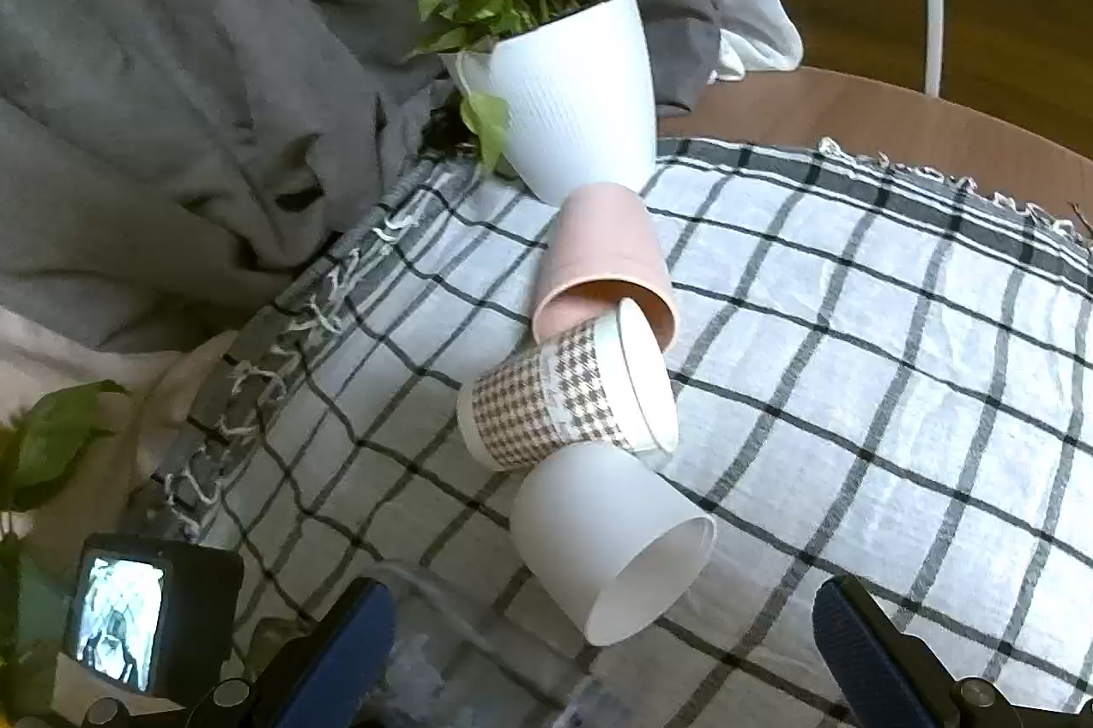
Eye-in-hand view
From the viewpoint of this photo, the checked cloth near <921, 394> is 0.233 meters away.
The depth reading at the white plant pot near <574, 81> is 0.272 meters.
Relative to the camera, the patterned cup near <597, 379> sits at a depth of 0.216 meters.
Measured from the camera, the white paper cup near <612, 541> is 0.179 meters away.
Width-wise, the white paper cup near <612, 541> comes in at 0.061 meters.
